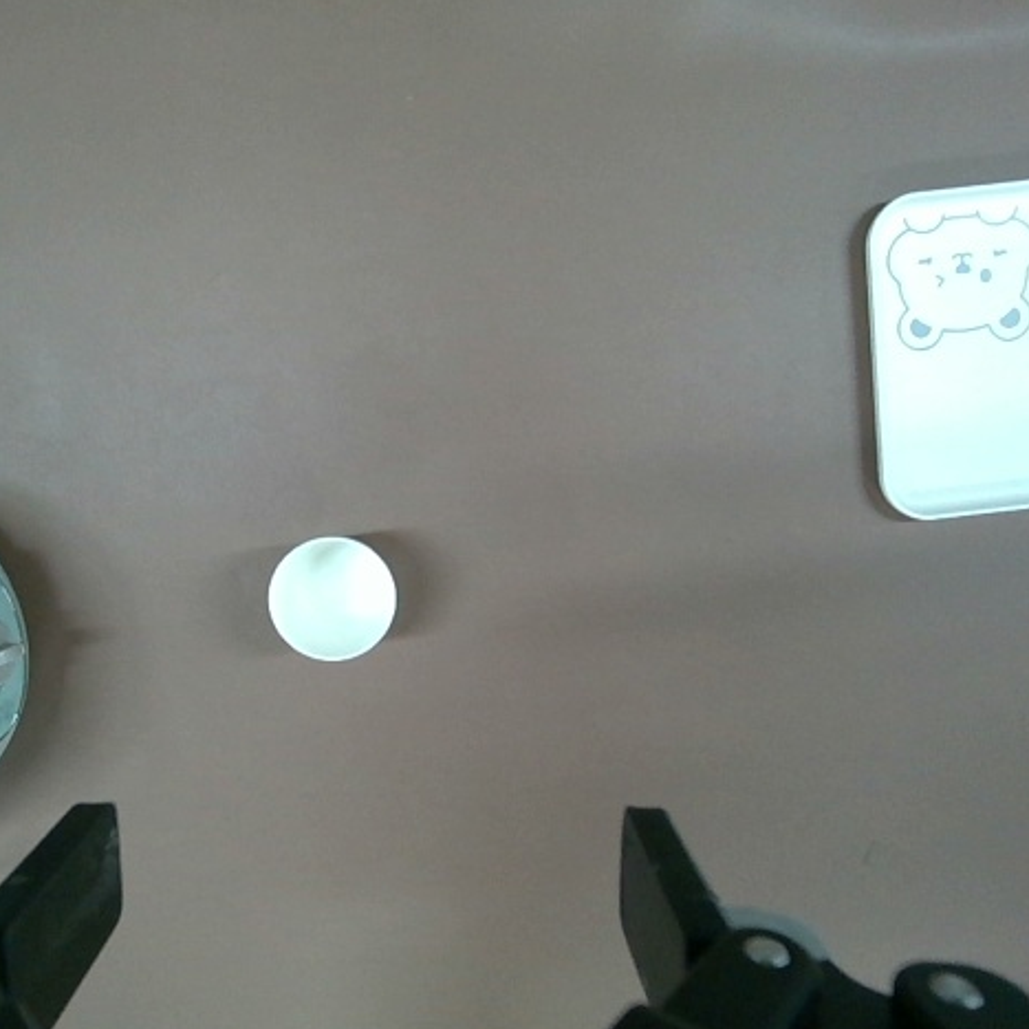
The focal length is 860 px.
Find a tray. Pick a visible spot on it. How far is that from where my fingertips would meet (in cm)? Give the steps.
Where the fingertips would meet: pixel (369, 852), depth ≈ 16.4 cm
Tray: pixel (992, 278), depth ≈ 57.9 cm
Forward = object depth - fingertip depth = 57.9 - 16.4 = 41.5 cm
Right of the fingertips ≈ 40.0 cm
Down from the fingertips ≈ -23.4 cm
Total distance = √(forward² + right² + down²) = √(41.5² + 40.0² + (-23.4)²) = 62.2 cm
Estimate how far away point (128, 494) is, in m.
0.597
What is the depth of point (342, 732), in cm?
61.5
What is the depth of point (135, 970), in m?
0.632
